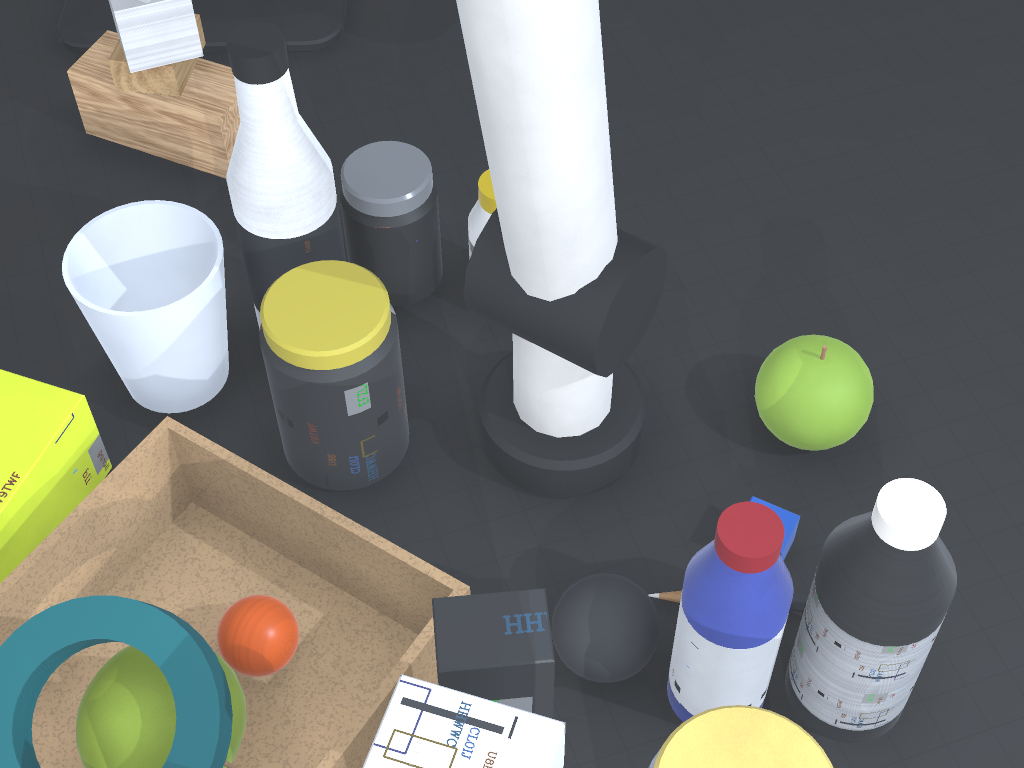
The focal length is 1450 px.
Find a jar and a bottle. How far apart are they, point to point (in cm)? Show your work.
Jar: pixel (393, 218), depth ~ 88.0 cm
Bottle: pixel (872, 615), depth ~ 65.8 cm
Difference across the image ~ 31.2 cm
Depth difference = 88.0 - 65.8 = 22.2 cm
Distance = sqrt(difference across the image**2 + depth difference**2) = sqrt(31.2**2 + 22.2**2) = 38.3 cm
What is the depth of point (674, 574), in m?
0.816
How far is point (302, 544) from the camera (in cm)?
79.6
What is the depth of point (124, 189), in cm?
101.5
